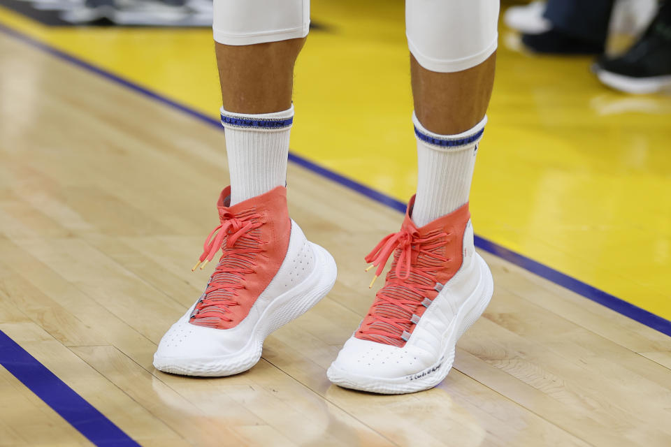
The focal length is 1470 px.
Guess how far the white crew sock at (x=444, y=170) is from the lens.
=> 175.6 centimetres
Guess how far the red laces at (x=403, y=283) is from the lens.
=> 179.7 centimetres
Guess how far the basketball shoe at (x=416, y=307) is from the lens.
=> 178.8 centimetres
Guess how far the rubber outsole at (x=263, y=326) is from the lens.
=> 183.4 centimetres
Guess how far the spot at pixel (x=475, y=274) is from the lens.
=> 184.5 centimetres
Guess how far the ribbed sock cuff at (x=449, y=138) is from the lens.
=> 173.1 centimetres
